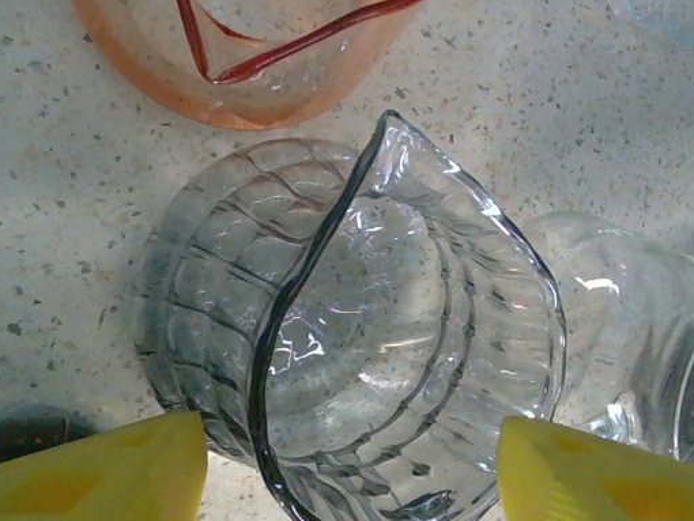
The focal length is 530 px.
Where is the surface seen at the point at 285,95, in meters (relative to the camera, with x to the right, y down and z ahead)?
(-0.022, -0.058, 0.186)

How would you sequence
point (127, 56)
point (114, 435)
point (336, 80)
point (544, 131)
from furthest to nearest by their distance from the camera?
point (544, 131), point (336, 80), point (127, 56), point (114, 435)

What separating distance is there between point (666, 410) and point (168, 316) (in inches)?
9.95

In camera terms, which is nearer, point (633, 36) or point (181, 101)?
point (181, 101)

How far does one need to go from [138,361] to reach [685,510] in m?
0.16

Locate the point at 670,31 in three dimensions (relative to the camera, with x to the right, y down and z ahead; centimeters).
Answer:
(16.1, -11.4, 26.0)

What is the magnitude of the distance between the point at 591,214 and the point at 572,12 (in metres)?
0.09

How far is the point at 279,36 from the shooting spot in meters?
0.18

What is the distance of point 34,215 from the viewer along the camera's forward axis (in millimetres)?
159

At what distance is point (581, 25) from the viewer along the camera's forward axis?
23.7 cm

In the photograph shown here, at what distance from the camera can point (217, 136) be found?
178mm

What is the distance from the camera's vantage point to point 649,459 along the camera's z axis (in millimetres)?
73

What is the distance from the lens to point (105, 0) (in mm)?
159

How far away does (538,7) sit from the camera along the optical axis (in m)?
0.23

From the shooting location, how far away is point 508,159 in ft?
0.75

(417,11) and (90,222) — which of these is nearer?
(90,222)

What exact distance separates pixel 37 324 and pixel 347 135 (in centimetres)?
12.2

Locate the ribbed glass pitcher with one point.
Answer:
[372,358]
